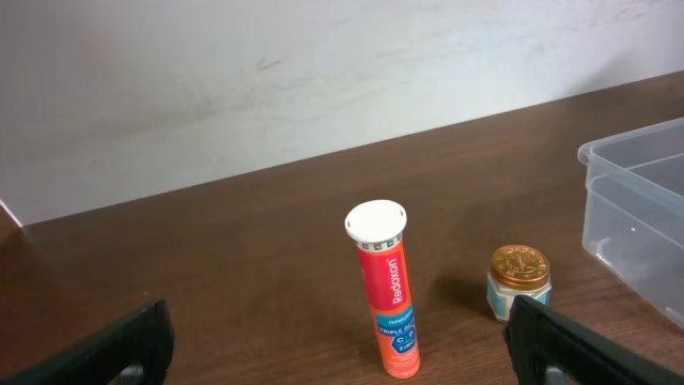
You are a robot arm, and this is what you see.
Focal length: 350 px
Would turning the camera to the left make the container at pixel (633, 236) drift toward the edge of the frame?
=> yes
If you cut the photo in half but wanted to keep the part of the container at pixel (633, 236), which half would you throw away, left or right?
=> left
